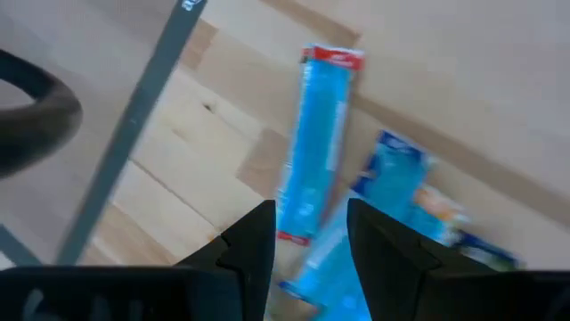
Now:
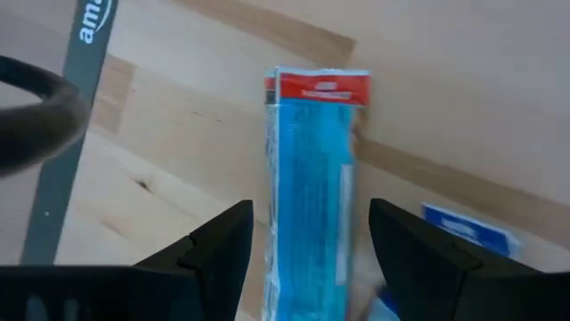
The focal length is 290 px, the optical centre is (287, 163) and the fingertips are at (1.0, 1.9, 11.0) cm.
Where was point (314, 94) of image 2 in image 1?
[330, 60]
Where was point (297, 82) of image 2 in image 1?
[322, 53]
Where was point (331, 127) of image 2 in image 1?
[337, 79]
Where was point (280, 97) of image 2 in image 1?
[312, 57]
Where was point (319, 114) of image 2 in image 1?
[331, 72]
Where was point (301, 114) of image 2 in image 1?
[322, 71]
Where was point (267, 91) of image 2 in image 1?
[304, 54]
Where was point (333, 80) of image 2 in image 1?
[342, 54]
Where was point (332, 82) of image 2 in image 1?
[341, 55]
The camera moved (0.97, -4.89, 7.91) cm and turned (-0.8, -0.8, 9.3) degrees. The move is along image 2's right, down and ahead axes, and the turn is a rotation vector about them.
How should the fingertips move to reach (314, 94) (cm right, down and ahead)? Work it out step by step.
Match in image 1: (330, 60)
Lens distortion: small
Corrected for the turn = (330, 60) rotated by (0.8, 0.8, -9.3) degrees = (317, 49)
Parallax in y = 49 − 94 = -45 px
Pixels from centre = 49 − 163 = -114 px
Depth = (focal length × move down − pixels from centre × move ahead) ÷ parallax = (290 × (-4.89) − (-114) × 7.91) ÷ (-45) = (-1418.1 − (-901.74)) ÷ (-45) = -516.36 ÷ (-45) = 11.5 cm
Right of the camera = (x − centre x) × depth ÷ focal length = (314 − 287) × 11.5 ÷ 290 = 1.1 cm
Down from the camera = (y − centre y) × depth ÷ focal length = (94 − 163) × 11.5 ÷ 290 = -2.7 cm
Offset = (right, down, depth) − fingertips = (1.1, -2.7, 11.5) − (1.0, 1.9, 11.0) = (0.1, -4.6, 0.5) cm
Would the fingertips close on that exact spot? no
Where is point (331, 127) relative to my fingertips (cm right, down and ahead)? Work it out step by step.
Match in image 1: (337, 79)
Lens distortion: small
Corrected for the turn = (337, 79) rotated by (0.8, 0.8, -9.3) degrees = (327, 67)
Parallax in y = 67 − 127 = -60 px
Pixels from centre = 67 − 163 = -96 px
Depth = (focal length × move down − pixels from centre × move ahead) ÷ parallax = (290 × (-4.89) − (-96) × 7.91) ÷ (-60) = (-1418.1 − (-759.36)) ÷ (-60) = -658.74 ÷ (-60) = 11.0 cm
Right of the camera = (x − centre x) × depth ÷ focal length = (331 − 287) × 11.0 ÷ 290 = 1.7 cm
Down from the camera = (y − centre y) × depth ÷ focal length = (127 − 163) × 11.0 ÷ 290 = -1.4 cm
Offset = (right, down, depth) − fingertips = (1.7, -1.4, 11.0) − (1.0, 1.9, 11.0) = (0.7, -3.3, 0.0) cm
Would the fingertips close on that exact spot? no
